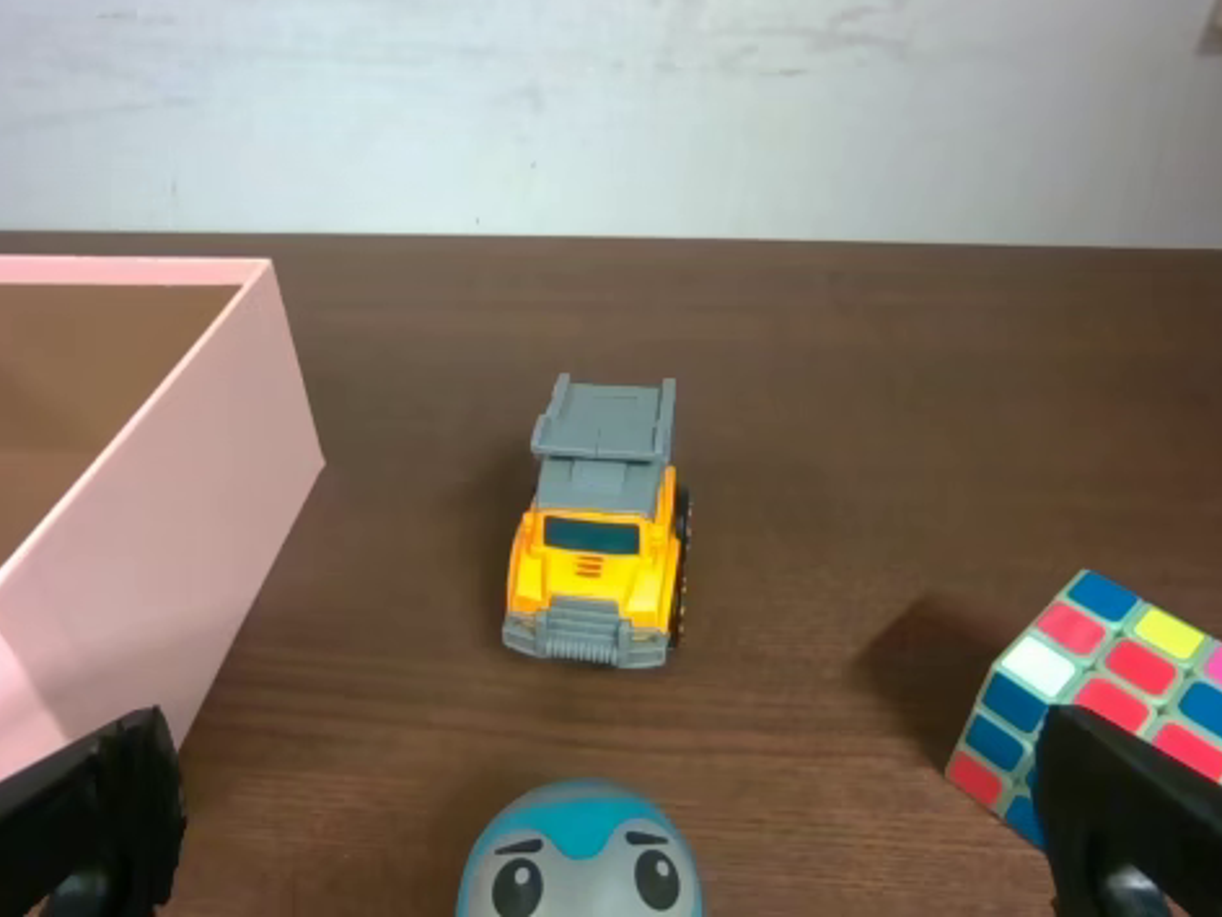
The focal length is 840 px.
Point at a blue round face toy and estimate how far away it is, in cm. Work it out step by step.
Location: (578, 853)
Edges: (475, 849), (687, 849)
Size in pixels = 687 − 475 = 212 px
Real size ≈ 5.0 cm
Depth = focal length × real size ÷ size in pixels = 840 × 5.0 ÷ 212 = 19.8 cm
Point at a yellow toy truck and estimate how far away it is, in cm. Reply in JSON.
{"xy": [596, 578], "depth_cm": 27.5}
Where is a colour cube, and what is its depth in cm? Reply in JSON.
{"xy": [1106, 656], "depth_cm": 23.0}
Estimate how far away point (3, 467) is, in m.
0.397
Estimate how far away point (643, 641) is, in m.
0.280
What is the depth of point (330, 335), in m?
0.501
